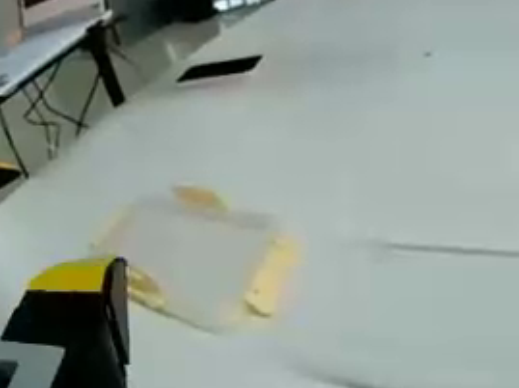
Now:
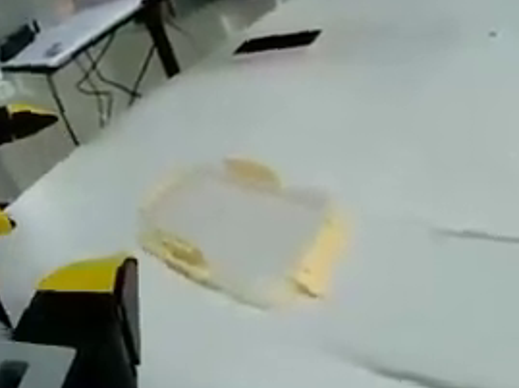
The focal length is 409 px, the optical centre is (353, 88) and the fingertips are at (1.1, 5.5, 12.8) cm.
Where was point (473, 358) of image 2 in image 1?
[427, 366]
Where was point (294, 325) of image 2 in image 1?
[249, 345]
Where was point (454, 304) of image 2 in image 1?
[405, 316]
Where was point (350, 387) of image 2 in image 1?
out of view
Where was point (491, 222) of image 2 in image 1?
[438, 236]
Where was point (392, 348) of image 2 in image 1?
[347, 362]
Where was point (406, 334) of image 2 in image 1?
[359, 348]
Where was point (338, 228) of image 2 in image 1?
[286, 249]
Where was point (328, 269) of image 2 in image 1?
[278, 289]
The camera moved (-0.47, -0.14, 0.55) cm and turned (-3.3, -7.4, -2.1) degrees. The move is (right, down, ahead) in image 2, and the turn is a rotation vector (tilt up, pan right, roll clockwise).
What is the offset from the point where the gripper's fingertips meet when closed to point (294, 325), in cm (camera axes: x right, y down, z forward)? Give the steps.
In image 1: (249, 345)
Lens distortion: too large to triangulate
Estimated depth ≈ 22.0 cm
Right of the camera ≈ -3.7 cm
Down from the camera ≈ 14.6 cm
From the fingertips = (right, down, depth) - fingertips = (-3.7, 14.6, 22.0) - (1.1, 5.5, 12.8) = (-4.8, 9.1, 9.2) cm
Is that point where the fingertips would close? no
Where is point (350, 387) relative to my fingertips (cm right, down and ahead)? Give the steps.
In image 1: out of view, so can't triangulate
Estimated depth ≈ 17.7 cm
Right of the camera ≈ -0.2 cm
Down from the camera ≈ 16.1 cm
From the fingertips = (right, down, depth) - fingertips = (-0.2, 16.1, 17.7) - (1.1, 5.5, 12.8) = (-1.3, 10.6, 4.9) cm
Is that point where the fingertips would close? no
